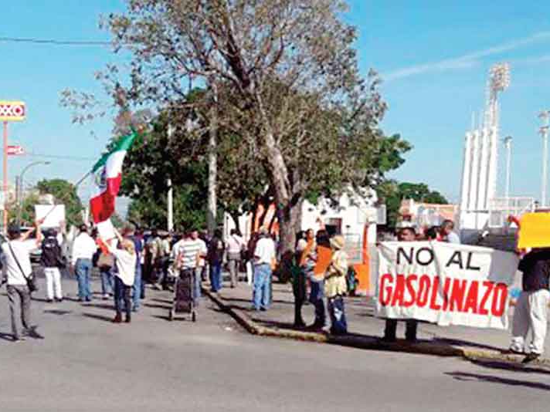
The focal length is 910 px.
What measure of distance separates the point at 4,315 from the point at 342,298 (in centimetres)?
673

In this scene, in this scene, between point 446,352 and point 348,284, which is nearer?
point 446,352

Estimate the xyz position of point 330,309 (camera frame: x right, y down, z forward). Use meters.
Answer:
(0.85, 1.59, 14.00)

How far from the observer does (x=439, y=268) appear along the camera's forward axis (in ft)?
42.3

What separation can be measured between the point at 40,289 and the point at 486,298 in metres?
14.4

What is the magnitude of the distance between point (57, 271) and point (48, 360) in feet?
29.9

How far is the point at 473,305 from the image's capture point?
41.9 ft

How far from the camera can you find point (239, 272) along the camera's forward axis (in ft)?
105

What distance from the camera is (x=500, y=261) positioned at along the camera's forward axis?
12615mm

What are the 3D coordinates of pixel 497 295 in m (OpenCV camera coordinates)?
(3.06, 1.23, 12.64)

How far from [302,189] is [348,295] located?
4.90 metres

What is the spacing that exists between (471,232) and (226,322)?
61636 mm

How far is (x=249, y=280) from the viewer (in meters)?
28.0

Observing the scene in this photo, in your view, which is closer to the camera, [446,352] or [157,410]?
[157,410]

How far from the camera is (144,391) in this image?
30.7 feet

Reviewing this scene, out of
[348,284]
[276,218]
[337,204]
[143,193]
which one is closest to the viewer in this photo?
[348,284]

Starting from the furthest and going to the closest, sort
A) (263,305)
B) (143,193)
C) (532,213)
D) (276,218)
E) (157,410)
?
(143,193) > (276,218) > (263,305) > (532,213) > (157,410)

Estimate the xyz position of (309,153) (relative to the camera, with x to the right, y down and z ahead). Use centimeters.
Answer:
(97, -147, 2559)

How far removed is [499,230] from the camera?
69336 mm

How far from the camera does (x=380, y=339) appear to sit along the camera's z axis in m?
13.6

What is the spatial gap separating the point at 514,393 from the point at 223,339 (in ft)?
18.1

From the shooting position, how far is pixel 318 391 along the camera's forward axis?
380 inches

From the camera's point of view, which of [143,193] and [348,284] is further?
[143,193]
